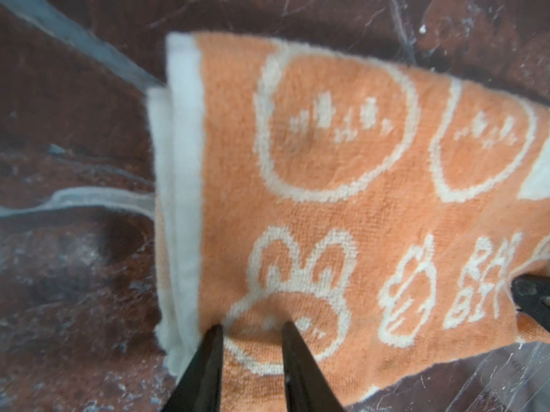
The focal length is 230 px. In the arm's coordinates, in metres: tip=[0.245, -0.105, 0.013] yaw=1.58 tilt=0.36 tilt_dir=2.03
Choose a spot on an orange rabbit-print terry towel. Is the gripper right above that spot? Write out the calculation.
Orange rabbit-print terry towel: pixel (365, 187)
Spot straight below the gripper: (250, 338)
Offset right in the image ~ 0.037 m
Offset up in the image ~ 0.059 m
Image right, in the arm's axes = (cos(yaw), sin(yaw)) = (cos(1.58), sin(1.58)) = (-0.009, 1.000)
Image up, in the arm's axes = (-sin(yaw), cos(yaw)) = (-1.000, -0.009)
Move = offset right * image right + offset up * image up = 0.037 * (-0.009, 1.000) + 0.059 * (-1.000, -0.009) = (-0.059, 0.036) m
Goal = tip + move = (0.245, -0.105) + (-0.059, 0.036) = (0.186, -0.069) m
Length of the move = sqrt((-0.059)**2 + 0.036**2) = 0.069 m
Lined up (within 0.02 m)? 0.069 >= 0.02, so no
